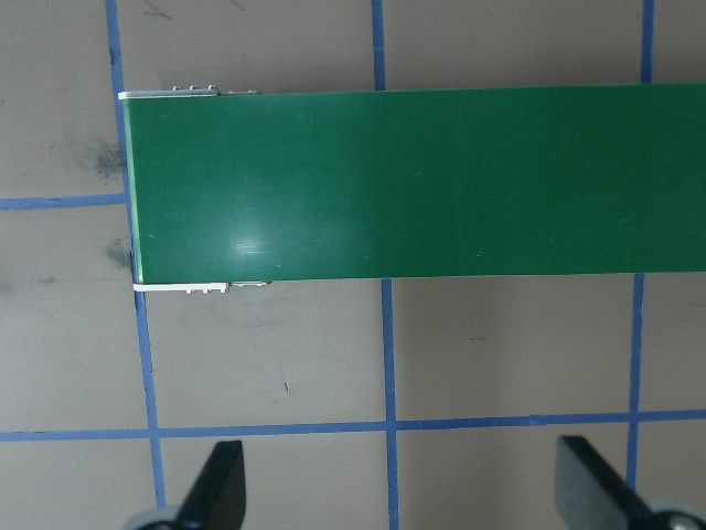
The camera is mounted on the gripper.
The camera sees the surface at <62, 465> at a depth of 20.7 in.
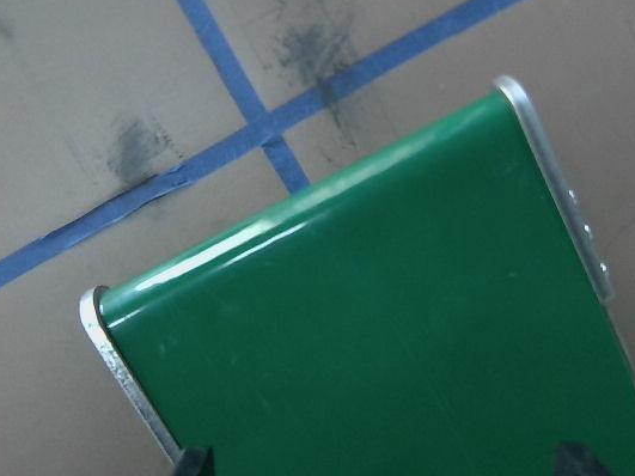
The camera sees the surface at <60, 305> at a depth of 10.1 in.
